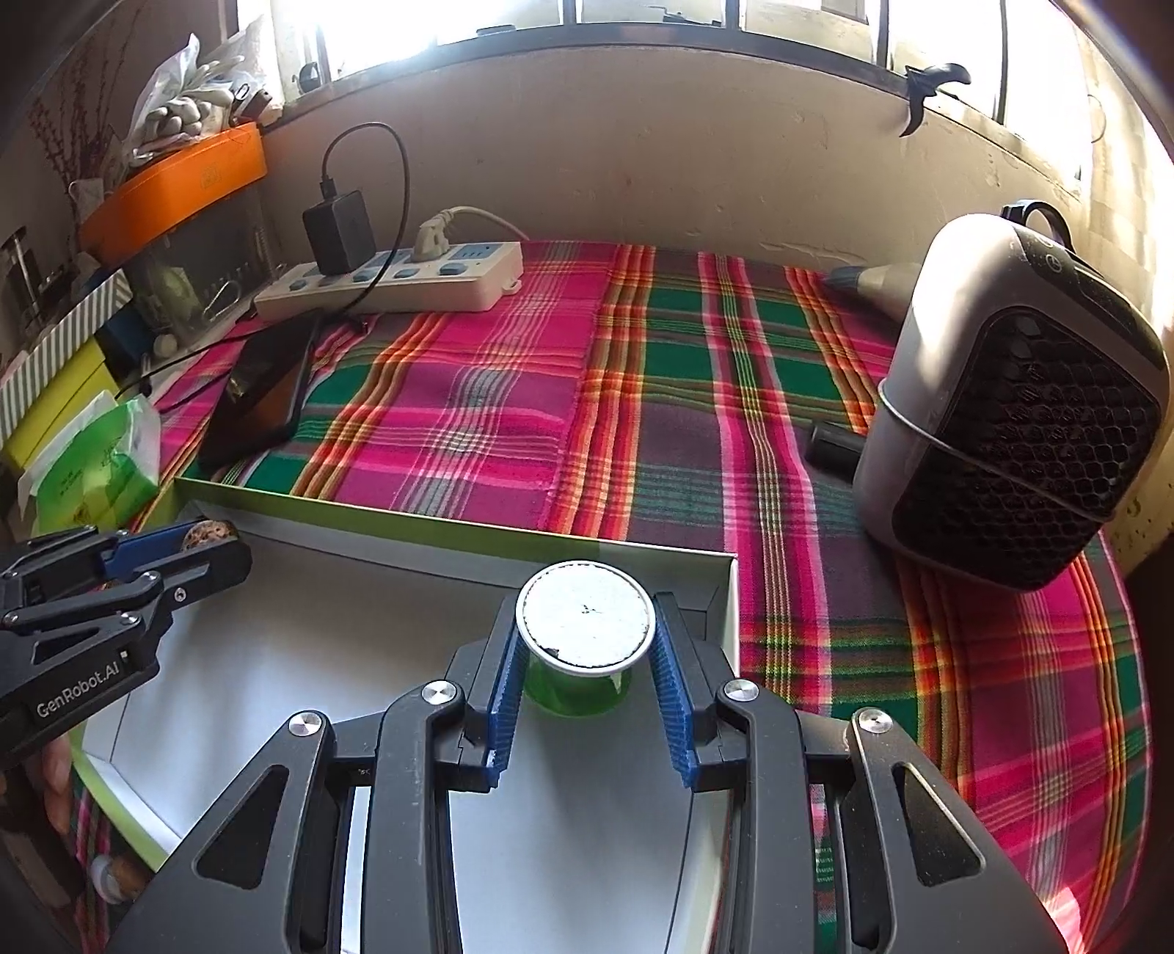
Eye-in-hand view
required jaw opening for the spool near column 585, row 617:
1.2 inches
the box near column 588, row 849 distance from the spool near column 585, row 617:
2.7 inches
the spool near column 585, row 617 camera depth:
4.1 inches
